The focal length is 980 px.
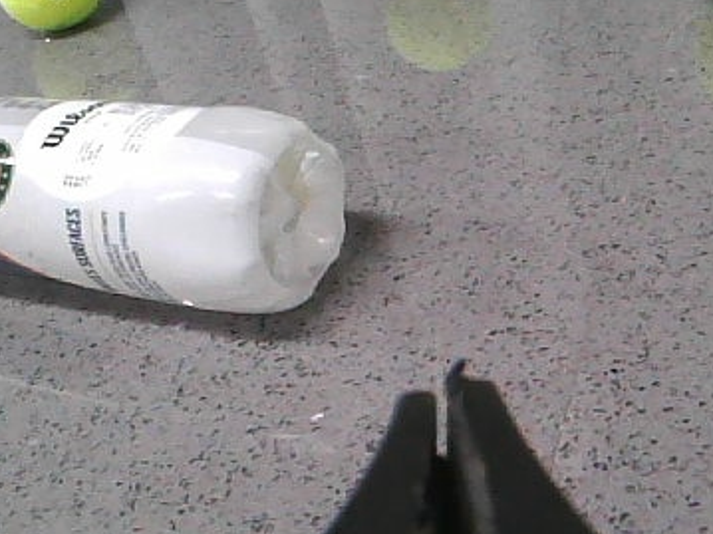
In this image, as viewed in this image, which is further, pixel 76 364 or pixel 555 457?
pixel 76 364

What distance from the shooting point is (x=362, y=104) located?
0.482 metres

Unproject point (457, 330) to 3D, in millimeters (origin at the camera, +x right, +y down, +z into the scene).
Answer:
(35, 22, 336)

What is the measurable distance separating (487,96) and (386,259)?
125mm

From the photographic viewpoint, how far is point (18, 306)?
40.8 centimetres

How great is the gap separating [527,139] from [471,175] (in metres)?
0.034

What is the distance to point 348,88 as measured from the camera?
1.639ft

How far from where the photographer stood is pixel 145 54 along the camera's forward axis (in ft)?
1.951

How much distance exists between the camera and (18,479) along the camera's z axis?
33.0cm

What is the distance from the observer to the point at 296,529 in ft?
0.941

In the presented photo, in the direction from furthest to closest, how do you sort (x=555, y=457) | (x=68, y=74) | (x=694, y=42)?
(x=68, y=74) → (x=694, y=42) → (x=555, y=457)

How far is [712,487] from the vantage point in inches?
10.38

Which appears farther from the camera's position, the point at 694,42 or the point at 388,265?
the point at 694,42

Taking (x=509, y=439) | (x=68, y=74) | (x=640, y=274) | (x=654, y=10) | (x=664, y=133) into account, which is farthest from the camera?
(x=68, y=74)

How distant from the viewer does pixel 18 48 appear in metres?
0.645

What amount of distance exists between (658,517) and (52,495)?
18.4 centimetres

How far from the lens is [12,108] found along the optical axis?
38.2 cm

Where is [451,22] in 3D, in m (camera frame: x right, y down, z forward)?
(0.053, -0.136, 0.536)

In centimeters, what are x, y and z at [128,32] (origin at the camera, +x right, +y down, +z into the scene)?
(-14.5, -14.9, 62.7)

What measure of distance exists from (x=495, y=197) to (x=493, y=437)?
0.985 ft

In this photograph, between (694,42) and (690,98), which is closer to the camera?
(690,98)

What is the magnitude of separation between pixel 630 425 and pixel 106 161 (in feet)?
0.639

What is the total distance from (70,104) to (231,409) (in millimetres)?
136
